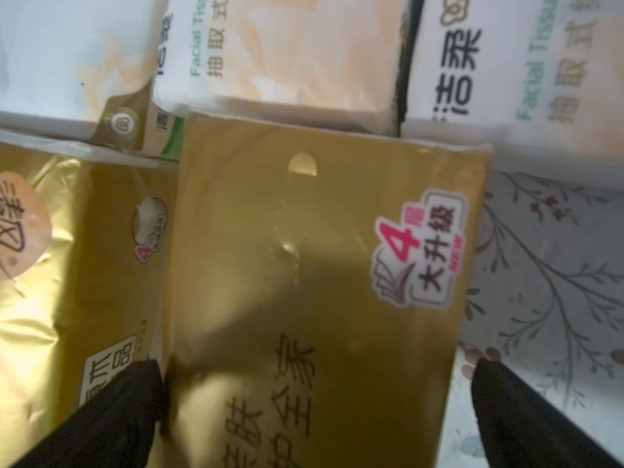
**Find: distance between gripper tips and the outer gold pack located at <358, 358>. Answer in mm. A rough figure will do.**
28

